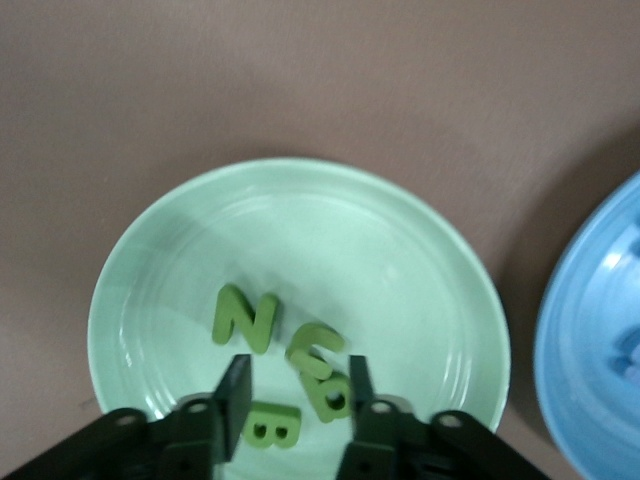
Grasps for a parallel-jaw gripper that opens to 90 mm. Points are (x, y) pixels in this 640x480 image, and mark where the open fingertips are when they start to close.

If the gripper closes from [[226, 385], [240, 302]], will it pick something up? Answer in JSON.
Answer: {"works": false, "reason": "finger_hits_object"}

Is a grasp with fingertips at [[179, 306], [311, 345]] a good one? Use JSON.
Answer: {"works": false, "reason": "blocked"}

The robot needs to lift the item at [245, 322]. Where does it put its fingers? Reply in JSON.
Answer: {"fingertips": [[247, 358], [254, 274]]}

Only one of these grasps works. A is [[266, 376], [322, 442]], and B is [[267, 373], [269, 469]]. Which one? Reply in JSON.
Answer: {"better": "B", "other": "slips"}

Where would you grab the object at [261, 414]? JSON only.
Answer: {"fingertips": [[233, 418], [320, 431]]}

